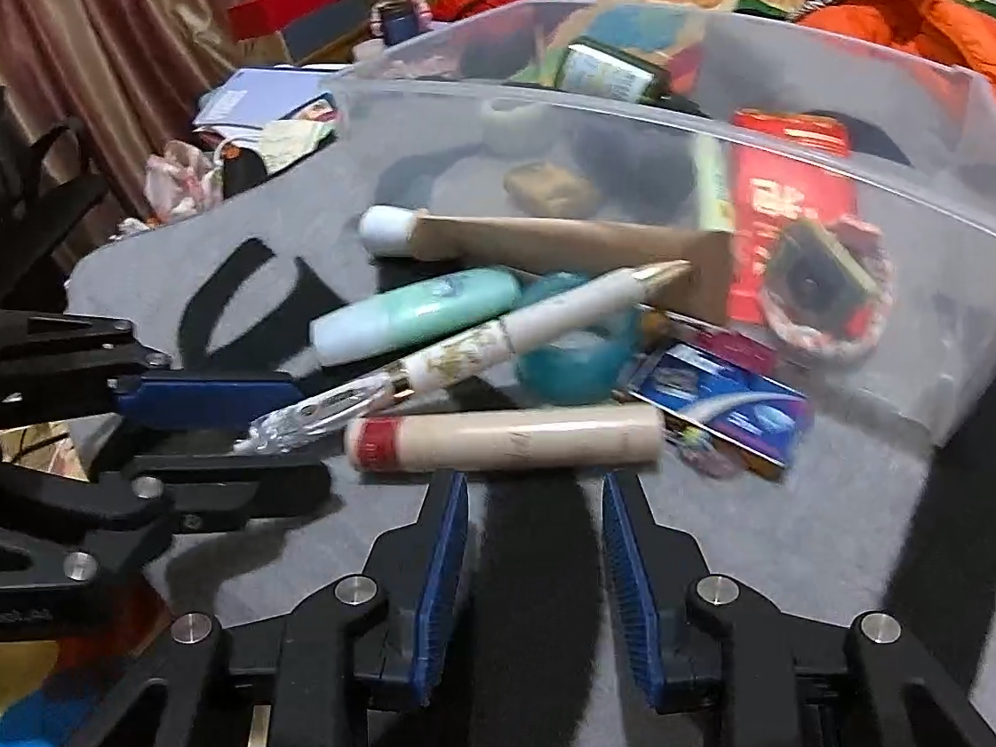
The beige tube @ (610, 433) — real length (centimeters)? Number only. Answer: 8.3
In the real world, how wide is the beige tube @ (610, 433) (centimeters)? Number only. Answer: 1.5
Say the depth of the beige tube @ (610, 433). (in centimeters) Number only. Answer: 13.7
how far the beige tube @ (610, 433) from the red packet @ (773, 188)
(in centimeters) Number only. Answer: 7.5
